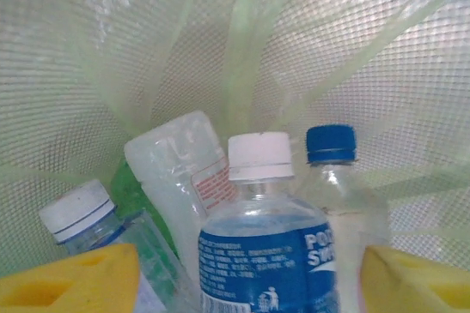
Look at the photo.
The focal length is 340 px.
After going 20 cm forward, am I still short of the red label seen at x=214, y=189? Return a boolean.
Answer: False
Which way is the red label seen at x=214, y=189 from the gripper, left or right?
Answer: Going by the photo, left.
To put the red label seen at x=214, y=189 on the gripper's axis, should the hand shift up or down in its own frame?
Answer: The gripper should go down.
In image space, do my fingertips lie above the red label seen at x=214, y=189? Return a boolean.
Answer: False.
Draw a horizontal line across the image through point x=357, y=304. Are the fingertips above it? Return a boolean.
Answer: True.
